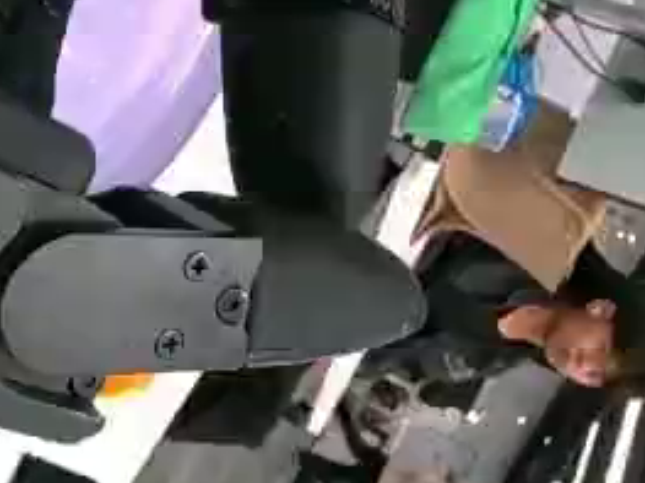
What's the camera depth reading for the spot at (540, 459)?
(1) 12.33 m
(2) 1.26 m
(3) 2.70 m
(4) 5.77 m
(4) 5.77 m
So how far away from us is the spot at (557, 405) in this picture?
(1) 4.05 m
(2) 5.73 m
(2) 5.73 m
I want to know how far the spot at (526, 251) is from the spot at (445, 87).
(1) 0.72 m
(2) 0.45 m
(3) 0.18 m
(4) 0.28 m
(2) 0.45 m
